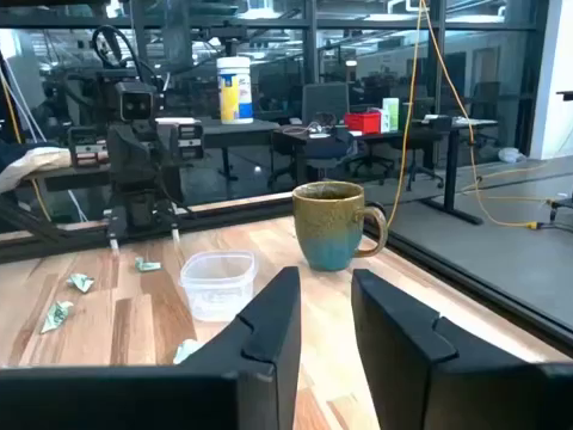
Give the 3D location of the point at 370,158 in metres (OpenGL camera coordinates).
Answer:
(0.835, 0.561, -3.828)

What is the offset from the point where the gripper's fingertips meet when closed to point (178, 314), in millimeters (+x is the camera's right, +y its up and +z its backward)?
(-145, -103, -367)

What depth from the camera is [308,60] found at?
3.643 metres

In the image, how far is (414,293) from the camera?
1.618ft

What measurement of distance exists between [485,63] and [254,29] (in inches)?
107.06

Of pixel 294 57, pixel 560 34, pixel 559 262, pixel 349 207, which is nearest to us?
pixel 349 207

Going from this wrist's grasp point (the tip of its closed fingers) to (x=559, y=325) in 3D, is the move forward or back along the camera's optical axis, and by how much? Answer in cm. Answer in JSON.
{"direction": "forward", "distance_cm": 28.3}

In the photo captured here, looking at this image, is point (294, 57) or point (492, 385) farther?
point (294, 57)

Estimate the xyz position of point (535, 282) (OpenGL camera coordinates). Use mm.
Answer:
(1447, -392, -2208)

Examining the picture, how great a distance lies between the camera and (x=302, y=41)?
3.651 m

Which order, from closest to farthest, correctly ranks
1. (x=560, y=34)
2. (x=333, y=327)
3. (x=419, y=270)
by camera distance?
1. (x=333, y=327)
2. (x=419, y=270)
3. (x=560, y=34)

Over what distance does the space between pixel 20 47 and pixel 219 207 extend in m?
3.287

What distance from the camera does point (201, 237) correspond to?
0.723 metres

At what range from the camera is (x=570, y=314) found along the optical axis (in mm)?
1892

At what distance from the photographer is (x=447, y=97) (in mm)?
4132

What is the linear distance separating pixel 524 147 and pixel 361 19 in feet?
8.455

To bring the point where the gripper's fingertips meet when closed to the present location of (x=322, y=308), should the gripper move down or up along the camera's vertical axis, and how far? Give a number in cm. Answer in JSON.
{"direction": "down", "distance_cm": 9.5}

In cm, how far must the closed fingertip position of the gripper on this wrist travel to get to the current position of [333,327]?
34.5

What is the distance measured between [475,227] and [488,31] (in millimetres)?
2635

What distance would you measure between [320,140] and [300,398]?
7.667ft

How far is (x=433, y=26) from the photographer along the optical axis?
13.071 feet

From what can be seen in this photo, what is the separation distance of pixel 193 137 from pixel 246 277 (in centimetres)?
26.2

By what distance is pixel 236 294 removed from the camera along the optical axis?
1.438 feet

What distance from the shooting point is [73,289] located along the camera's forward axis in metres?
0.548

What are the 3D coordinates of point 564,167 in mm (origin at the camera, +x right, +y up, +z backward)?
(3221, 548, -4400)

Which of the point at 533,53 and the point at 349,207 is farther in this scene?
the point at 533,53
